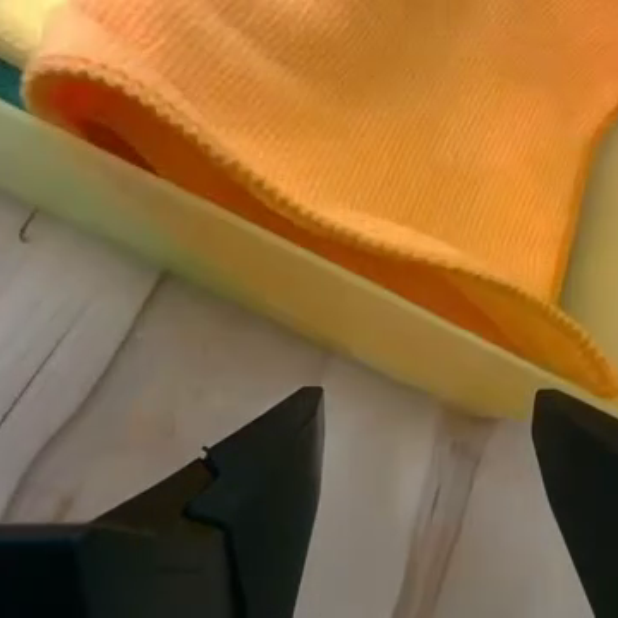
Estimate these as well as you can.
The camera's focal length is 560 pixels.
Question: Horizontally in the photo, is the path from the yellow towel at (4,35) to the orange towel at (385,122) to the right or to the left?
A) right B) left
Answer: A)

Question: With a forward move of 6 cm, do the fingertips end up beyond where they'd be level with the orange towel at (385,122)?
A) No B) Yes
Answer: A)

